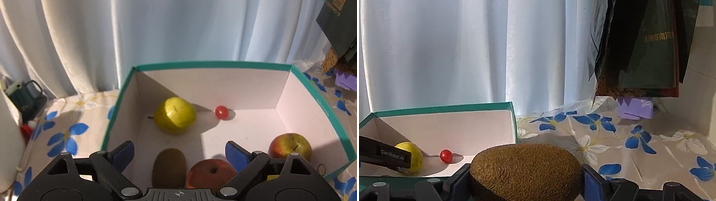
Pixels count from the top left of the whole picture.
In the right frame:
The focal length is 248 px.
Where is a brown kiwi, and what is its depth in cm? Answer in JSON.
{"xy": [526, 178], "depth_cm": 11.5}
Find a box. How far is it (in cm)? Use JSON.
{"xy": [443, 116], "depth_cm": 43.9}
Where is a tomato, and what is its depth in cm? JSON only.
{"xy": [445, 155], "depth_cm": 44.5}
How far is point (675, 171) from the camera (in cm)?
38.1
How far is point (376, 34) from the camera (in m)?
0.451
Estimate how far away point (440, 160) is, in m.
0.461
